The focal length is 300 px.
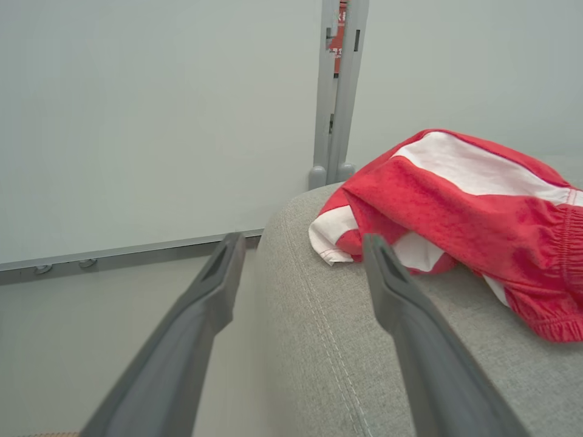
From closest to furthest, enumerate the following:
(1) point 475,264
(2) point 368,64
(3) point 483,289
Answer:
(1) point 475,264 < (3) point 483,289 < (2) point 368,64

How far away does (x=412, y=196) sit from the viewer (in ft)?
0.704

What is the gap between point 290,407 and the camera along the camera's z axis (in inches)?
9.72

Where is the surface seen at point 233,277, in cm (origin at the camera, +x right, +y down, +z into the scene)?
(-1.8, 1.9, 9.4)

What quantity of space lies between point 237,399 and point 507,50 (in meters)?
0.864

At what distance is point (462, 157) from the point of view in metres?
0.219

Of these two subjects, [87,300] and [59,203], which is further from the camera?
[87,300]

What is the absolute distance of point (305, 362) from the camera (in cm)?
24.3

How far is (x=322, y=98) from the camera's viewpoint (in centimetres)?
58.8

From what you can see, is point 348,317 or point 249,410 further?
point 249,410

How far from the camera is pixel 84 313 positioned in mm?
624

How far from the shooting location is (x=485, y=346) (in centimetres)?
19.8

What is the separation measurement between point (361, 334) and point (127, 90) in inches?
20.61

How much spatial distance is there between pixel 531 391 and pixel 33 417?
26.50 inches

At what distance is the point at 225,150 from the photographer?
0.599 metres

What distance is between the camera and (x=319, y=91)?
1.894 feet

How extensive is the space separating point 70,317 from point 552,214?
79.4cm

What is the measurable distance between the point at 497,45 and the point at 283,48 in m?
0.450

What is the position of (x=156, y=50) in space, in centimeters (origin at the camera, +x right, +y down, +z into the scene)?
(-21.7, -27.2, 47.3)

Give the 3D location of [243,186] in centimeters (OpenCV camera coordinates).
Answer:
(-10.5, -7.0, 65.8)

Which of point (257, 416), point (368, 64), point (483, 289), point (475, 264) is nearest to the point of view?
point (475, 264)

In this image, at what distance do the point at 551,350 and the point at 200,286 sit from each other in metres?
0.236

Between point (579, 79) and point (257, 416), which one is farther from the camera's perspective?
point (579, 79)
